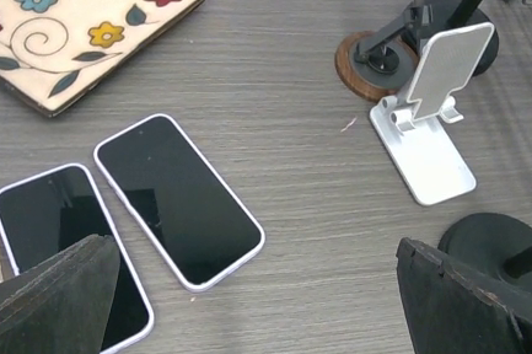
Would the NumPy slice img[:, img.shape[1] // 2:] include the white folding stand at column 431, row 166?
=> Yes
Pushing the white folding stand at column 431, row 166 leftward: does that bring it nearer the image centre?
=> Yes
